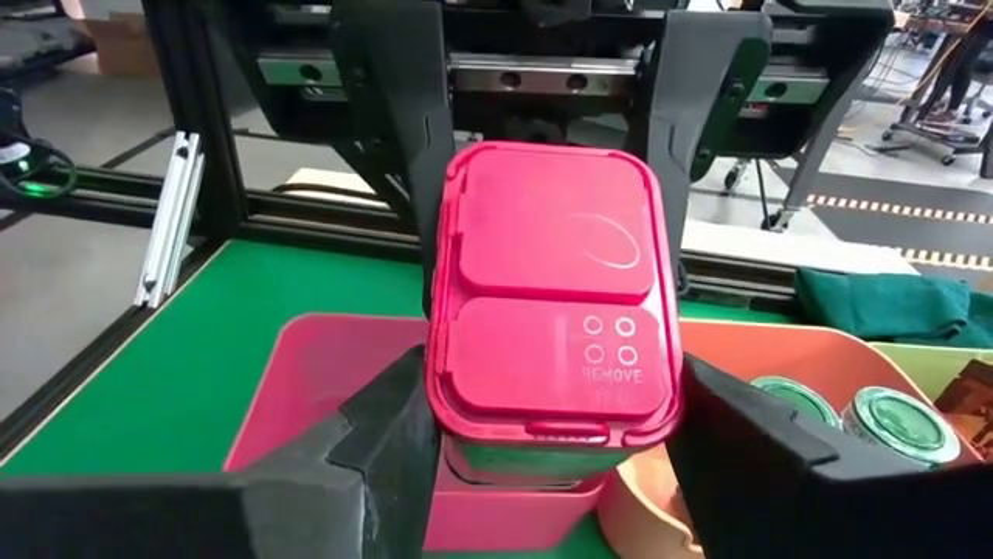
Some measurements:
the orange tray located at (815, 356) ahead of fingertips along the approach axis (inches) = 8.4
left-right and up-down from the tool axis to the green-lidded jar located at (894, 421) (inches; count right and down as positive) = [7.0, 3.5]
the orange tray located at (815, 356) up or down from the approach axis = down
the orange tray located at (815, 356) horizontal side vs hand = right
